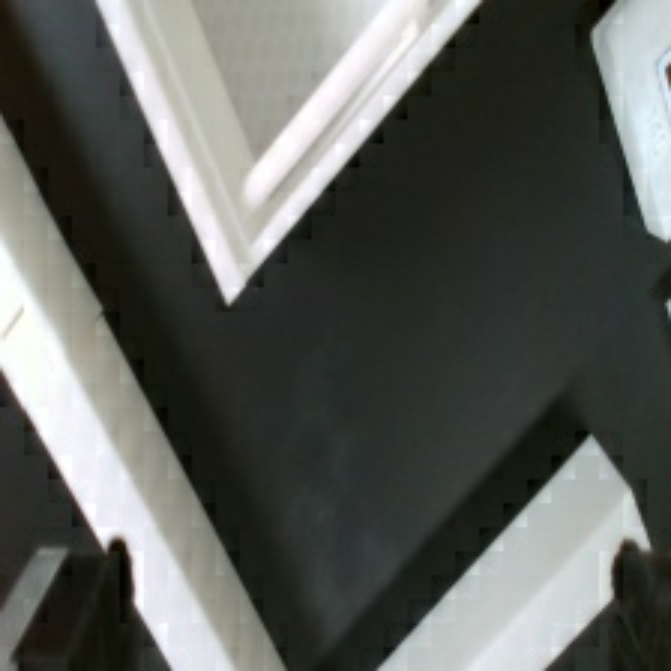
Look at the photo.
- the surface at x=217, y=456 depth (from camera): 20.8 cm
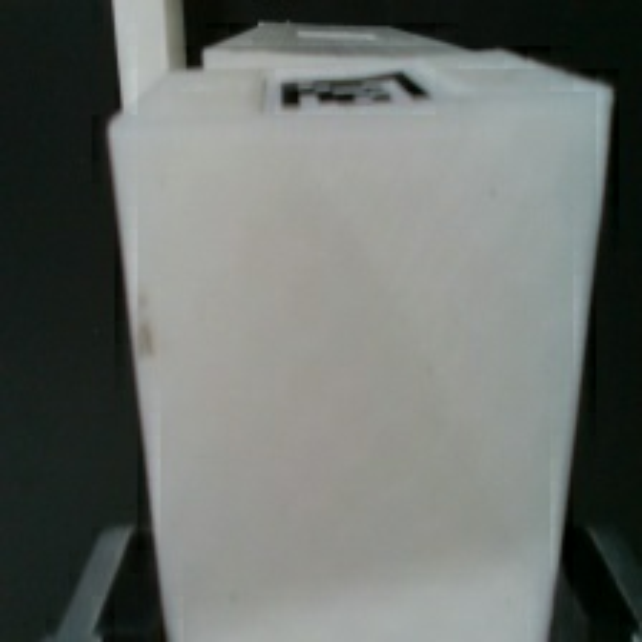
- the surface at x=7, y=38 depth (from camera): 17.7 cm
